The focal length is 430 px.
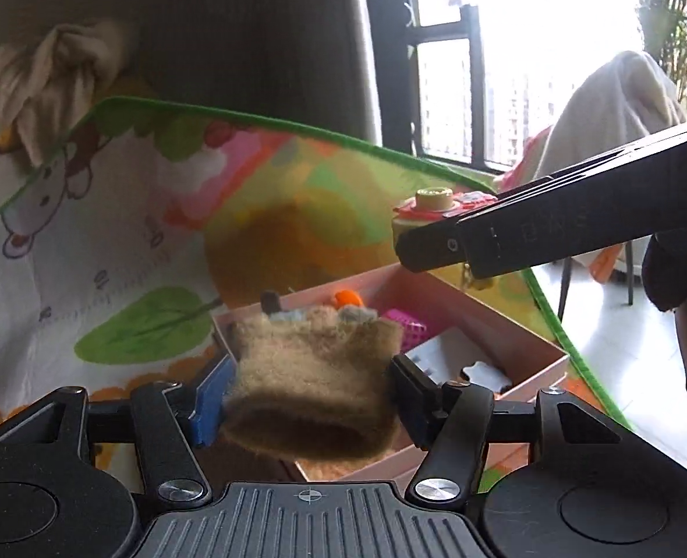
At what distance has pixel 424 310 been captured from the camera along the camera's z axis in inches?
15.28

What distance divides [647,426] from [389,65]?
3.891 feet

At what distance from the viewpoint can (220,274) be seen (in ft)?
1.60

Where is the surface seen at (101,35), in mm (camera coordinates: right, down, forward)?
(-494, -503, 698)

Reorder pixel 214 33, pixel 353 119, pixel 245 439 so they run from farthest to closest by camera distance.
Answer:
pixel 214 33 > pixel 353 119 > pixel 245 439

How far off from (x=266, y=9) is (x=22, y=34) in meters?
0.67

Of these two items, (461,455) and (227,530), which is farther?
(461,455)

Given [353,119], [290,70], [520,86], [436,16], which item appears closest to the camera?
[353,119]

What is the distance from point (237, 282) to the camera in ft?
1.57

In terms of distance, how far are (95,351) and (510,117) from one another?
261.5cm

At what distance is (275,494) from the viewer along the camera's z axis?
0.06 m

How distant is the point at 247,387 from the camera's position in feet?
0.42

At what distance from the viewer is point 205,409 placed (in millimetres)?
104

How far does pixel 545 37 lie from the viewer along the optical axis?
6.521 ft

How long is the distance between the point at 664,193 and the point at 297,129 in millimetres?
429

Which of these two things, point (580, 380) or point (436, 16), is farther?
point (436, 16)

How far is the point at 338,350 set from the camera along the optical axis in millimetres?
147

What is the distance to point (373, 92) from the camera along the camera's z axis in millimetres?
753

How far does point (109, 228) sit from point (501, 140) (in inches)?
98.06

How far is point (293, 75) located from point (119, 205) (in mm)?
551

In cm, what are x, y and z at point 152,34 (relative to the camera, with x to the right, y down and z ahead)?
(-50.3, -65.5, 95.2)

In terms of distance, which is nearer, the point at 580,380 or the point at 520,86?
the point at 580,380

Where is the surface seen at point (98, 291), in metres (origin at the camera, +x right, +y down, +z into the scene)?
(-0.320, 0.019, 0.507)
